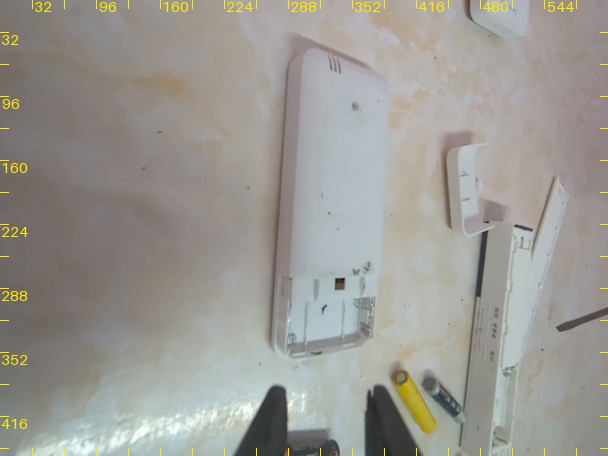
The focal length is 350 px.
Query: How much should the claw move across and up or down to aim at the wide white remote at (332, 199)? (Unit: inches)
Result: right: 0.2 in, then up: 0.9 in
